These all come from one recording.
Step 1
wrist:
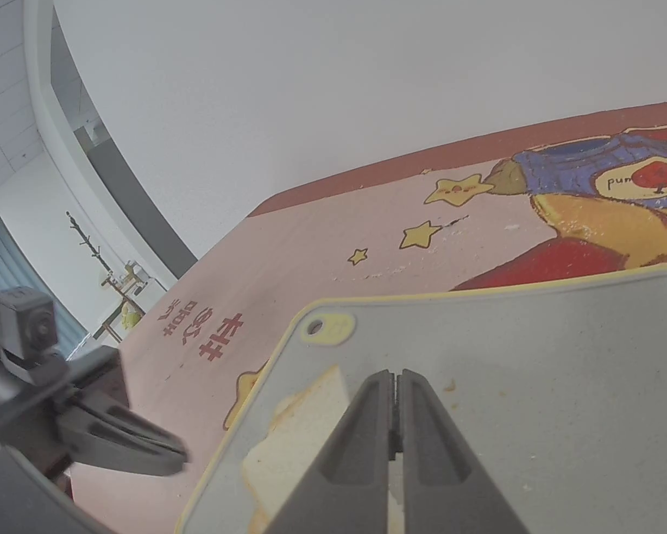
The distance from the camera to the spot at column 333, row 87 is 39cm.
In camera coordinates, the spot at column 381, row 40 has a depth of 30cm.
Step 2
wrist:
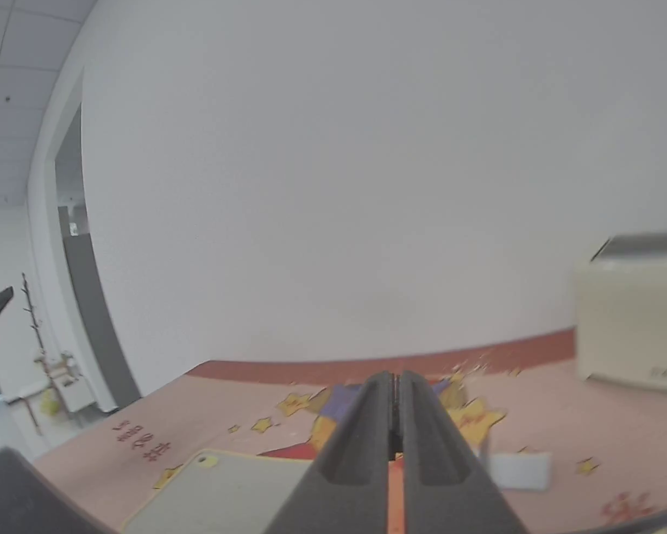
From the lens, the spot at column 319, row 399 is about 47cm away.
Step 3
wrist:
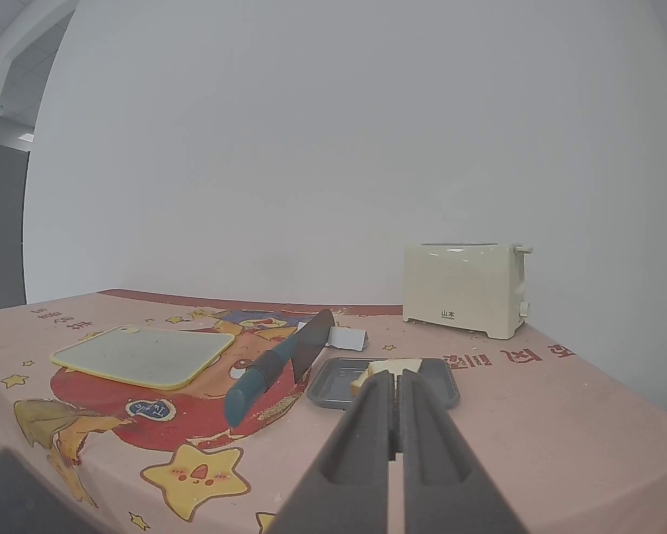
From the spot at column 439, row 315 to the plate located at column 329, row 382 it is 26cm.
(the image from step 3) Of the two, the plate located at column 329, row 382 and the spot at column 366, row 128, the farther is the spot at column 366, row 128.
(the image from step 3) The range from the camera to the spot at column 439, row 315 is 50cm.
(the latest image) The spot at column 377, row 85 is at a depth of 66cm.
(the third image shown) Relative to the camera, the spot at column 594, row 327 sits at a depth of 59cm.
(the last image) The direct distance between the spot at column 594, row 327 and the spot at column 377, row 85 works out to 95cm.
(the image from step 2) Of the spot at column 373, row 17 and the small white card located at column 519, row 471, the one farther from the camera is the spot at column 373, row 17.
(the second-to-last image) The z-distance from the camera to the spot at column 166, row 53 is 71cm.
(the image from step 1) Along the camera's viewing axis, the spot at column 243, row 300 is 31cm out.
